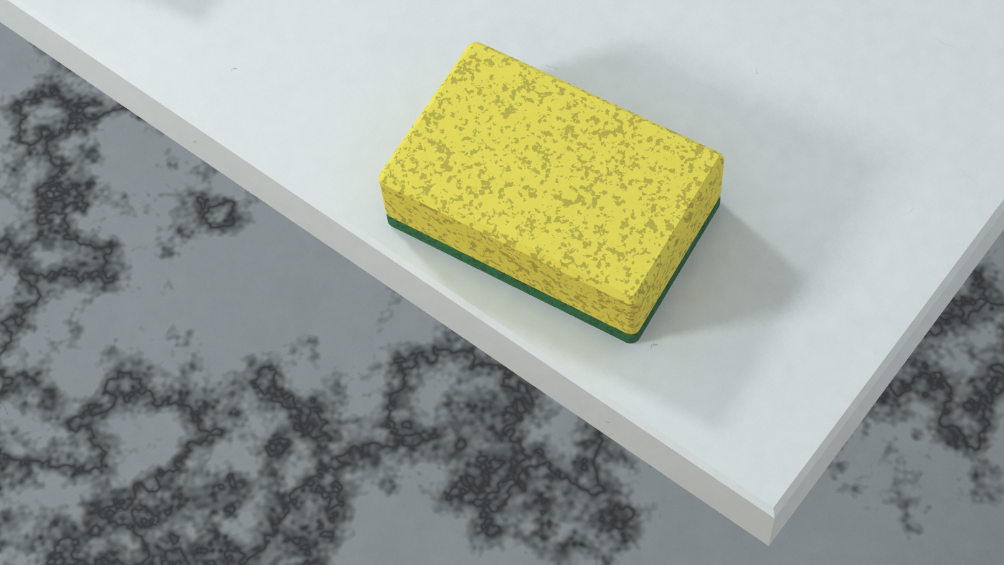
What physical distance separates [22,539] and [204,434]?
153 mm

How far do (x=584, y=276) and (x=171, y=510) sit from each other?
887mm

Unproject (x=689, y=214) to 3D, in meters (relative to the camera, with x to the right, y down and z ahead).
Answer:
(0.060, -0.022, 0.634)

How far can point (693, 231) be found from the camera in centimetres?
64.8

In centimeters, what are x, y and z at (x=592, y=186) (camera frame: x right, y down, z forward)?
(2.9, -3.1, 63.9)

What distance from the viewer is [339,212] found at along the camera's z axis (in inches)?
26.61

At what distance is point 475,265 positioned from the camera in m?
0.661

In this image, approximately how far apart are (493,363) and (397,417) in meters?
0.084

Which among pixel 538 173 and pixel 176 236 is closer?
pixel 538 173

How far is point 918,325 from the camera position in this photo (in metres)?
0.648

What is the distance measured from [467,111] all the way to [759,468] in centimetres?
15.2

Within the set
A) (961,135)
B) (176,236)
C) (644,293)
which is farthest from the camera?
(176,236)

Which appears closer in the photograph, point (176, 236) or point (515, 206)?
point (515, 206)

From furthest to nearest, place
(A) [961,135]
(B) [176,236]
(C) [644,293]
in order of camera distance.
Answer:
(B) [176,236]
(A) [961,135]
(C) [644,293]

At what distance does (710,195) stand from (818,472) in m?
0.098

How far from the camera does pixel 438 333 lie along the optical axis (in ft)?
4.945

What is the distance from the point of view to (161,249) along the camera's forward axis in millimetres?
1553

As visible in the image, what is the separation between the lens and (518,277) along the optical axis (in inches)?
25.56

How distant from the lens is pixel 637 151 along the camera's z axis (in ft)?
2.112

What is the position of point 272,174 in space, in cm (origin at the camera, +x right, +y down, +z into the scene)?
(-8.0, -3.8, 68.5)

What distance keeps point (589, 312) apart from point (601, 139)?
57 mm

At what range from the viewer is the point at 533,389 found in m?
1.482

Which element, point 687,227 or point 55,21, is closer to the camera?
point 687,227
